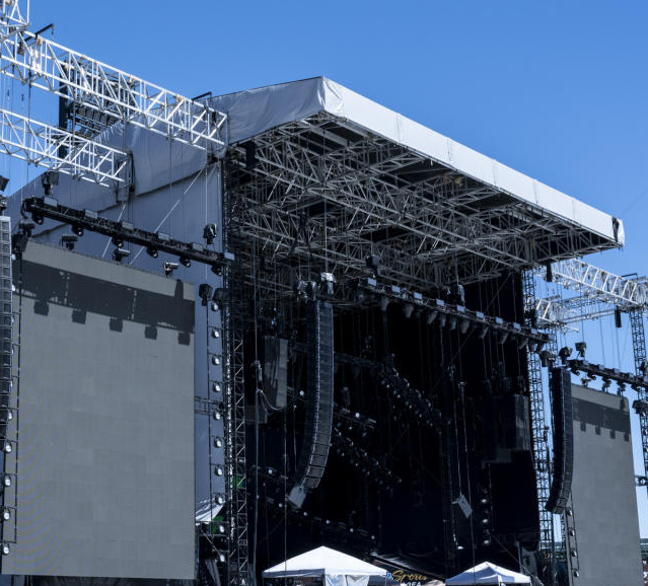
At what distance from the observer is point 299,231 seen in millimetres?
38263

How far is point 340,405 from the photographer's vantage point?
138ft

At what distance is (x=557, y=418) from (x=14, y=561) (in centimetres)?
2072

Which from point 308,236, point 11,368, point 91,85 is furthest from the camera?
point 308,236

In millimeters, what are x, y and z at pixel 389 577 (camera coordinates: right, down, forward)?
(1979, 8507, 33075)

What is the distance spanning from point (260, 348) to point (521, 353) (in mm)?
9863

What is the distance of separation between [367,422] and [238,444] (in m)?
13.1

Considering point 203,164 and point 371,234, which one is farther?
point 371,234

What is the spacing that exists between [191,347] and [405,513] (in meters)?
17.8

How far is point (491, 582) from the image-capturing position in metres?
34.8

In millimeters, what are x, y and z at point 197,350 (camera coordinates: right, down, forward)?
(-3504, 1581, 30627)

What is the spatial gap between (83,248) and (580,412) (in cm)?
1936

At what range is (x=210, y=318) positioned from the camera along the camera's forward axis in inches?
1187

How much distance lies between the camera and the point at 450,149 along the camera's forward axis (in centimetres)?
3396

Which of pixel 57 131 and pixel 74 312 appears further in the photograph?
pixel 57 131

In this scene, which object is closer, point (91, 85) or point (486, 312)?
point (91, 85)

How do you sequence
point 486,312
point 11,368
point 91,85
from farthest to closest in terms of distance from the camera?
point 486,312, point 91,85, point 11,368

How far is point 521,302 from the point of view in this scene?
43.4 meters

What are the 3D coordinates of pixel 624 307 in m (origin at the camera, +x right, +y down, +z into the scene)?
(12.16, 0.62, 45.94)

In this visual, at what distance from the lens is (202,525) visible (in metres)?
28.6

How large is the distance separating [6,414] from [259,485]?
19567mm

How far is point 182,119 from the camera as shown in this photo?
31.6 m

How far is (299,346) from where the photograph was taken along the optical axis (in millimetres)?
39310
